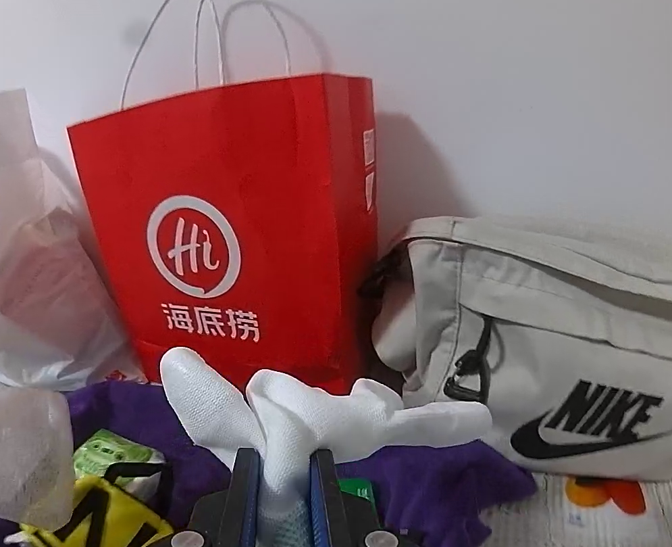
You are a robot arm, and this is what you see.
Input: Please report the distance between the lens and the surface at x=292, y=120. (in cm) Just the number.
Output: 24.9
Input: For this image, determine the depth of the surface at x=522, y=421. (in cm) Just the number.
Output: 26.2
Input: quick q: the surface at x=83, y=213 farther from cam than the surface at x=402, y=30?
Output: yes
